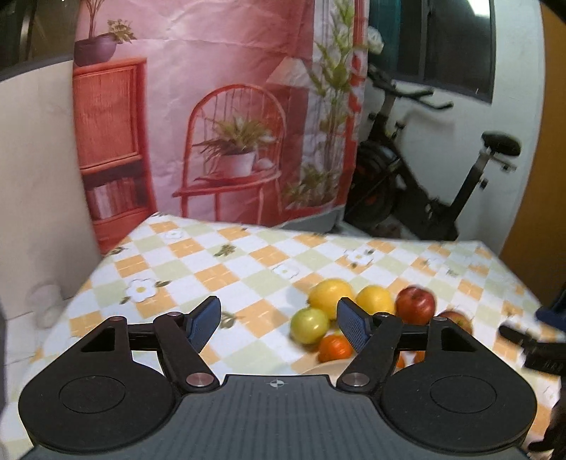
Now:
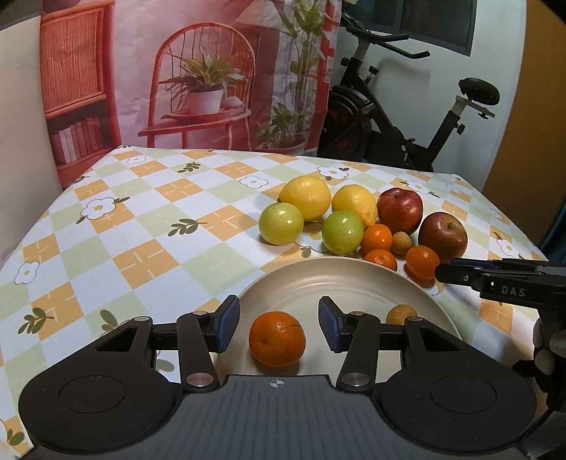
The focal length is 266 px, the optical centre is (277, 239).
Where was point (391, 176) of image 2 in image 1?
[414, 255]
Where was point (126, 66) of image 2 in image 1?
[160, 128]
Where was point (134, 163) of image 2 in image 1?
[172, 239]
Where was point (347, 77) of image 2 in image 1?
[374, 133]
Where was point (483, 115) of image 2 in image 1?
[505, 169]
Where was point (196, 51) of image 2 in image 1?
[228, 113]
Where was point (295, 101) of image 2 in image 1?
[324, 160]
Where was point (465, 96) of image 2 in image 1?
[488, 150]
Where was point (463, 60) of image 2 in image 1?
[485, 109]
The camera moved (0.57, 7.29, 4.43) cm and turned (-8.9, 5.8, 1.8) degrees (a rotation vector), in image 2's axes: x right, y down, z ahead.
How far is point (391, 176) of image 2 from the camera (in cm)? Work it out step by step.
In image 1: (414, 255)
Lens distortion: too large to triangulate
Depth ≈ 49.7 cm
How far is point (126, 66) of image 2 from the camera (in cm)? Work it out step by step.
In image 1: (160, 128)
Lens distortion: too large to triangulate
Depth ≈ 53.0 cm
